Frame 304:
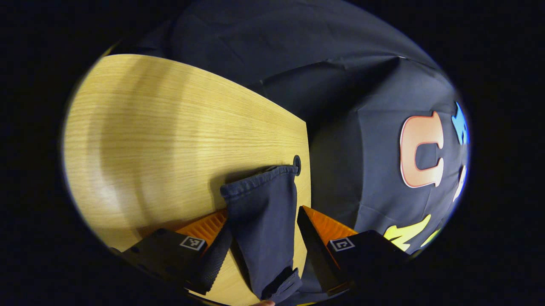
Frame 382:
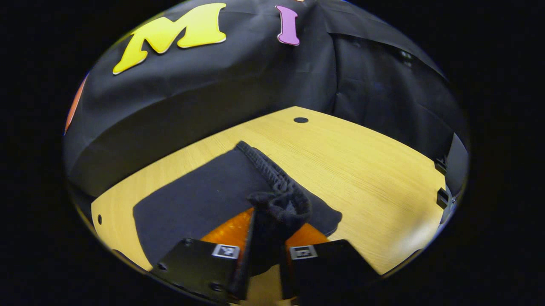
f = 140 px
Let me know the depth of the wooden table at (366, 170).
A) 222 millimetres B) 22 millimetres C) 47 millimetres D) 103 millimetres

A) 222 millimetres

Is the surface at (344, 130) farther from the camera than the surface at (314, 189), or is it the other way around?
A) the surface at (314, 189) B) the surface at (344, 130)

B) the surface at (344, 130)

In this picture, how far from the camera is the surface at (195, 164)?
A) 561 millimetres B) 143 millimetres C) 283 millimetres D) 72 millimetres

C) 283 millimetres

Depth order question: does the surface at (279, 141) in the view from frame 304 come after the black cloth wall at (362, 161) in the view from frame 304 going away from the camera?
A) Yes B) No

B) No

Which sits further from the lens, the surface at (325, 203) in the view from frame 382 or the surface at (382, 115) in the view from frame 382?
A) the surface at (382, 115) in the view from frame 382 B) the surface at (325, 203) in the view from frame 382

A) the surface at (382, 115) in the view from frame 382

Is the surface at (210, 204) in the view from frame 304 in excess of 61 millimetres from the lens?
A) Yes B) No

A) Yes

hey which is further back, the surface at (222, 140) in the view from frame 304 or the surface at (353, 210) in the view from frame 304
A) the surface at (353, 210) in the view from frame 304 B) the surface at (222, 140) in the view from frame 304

A) the surface at (353, 210) in the view from frame 304

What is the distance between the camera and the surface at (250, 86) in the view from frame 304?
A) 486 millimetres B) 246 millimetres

A) 486 millimetres

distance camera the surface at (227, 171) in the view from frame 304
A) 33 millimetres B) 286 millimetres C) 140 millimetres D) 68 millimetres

C) 140 millimetres

